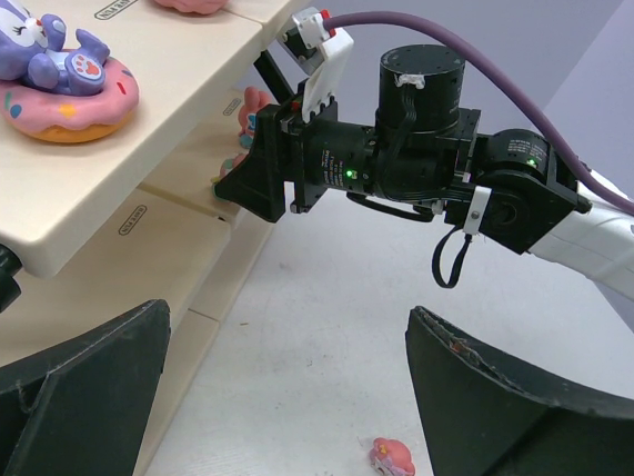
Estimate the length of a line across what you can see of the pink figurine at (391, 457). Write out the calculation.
Physical span: about 4.1 cm
Endpoints: (390, 474), (394, 439)
Apparent span = sqrt((394 - 390)^2 + (474 - 439)^2) = 35 px
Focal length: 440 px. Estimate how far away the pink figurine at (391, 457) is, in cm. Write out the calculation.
Distance = focal length * physical span / apparent span = 440 * 4.1 / 35 = 51.5 cm
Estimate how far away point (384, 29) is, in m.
0.754
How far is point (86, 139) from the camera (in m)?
0.180
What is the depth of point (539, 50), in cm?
87.5
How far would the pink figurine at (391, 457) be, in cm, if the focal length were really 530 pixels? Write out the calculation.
Distance = focal length * physical span / apparent span = 530 * 4.1 / 35 = 62.1 cm
